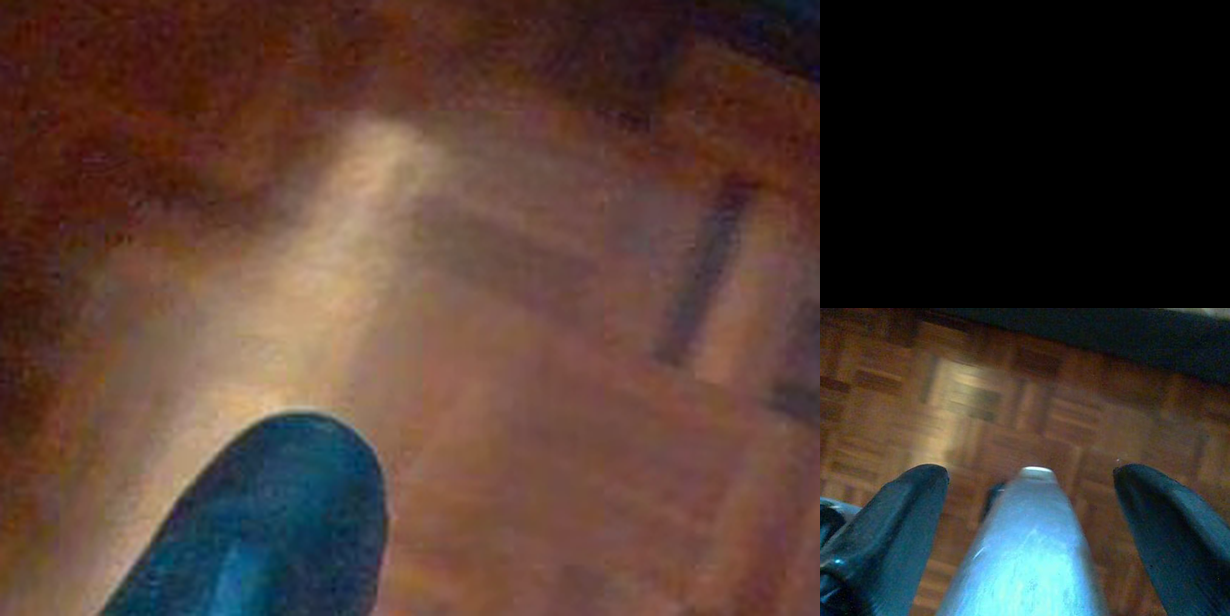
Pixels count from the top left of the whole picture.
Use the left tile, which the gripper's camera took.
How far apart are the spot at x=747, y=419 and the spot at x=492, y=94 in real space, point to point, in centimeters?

24.4

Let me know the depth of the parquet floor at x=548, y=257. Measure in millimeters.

672

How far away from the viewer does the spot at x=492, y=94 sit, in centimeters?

69.1

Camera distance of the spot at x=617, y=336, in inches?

25.9

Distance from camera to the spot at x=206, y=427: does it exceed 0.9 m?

Nope.

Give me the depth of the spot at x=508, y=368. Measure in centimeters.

65.8

